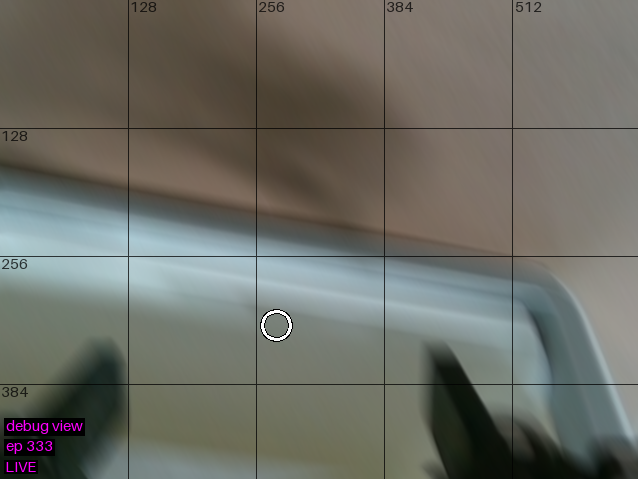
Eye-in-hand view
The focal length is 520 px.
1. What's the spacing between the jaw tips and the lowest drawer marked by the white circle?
About 3.3 cm.
